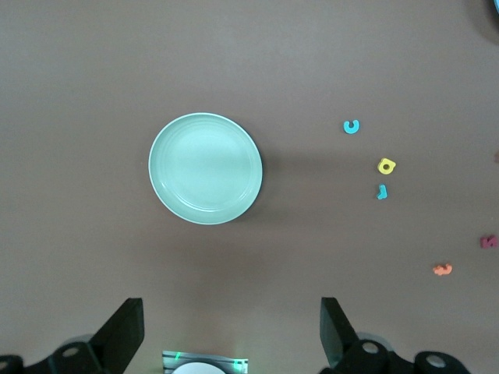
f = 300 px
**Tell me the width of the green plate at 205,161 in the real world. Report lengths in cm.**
The green plate at 205,161: about 19.5 cm.

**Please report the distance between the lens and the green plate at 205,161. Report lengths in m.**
Depth: 0.535 m.

